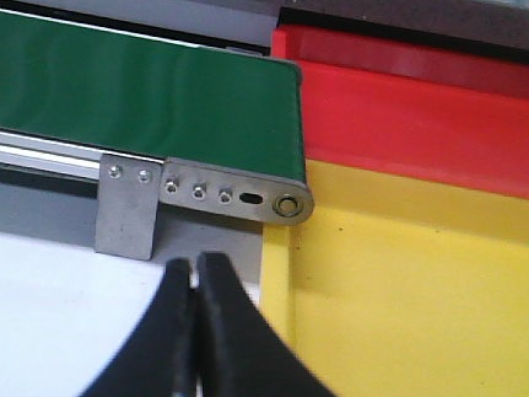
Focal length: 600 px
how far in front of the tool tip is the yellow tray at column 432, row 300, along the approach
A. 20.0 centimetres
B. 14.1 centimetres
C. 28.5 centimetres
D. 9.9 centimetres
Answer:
A
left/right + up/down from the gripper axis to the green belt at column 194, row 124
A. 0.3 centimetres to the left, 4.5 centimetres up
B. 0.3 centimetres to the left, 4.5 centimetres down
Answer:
B
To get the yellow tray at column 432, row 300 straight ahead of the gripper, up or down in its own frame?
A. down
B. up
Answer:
A
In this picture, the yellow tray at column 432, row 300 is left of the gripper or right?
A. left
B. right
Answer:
B
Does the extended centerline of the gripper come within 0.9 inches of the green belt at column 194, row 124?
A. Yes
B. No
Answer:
B
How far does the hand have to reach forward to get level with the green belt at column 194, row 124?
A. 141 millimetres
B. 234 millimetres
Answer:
B
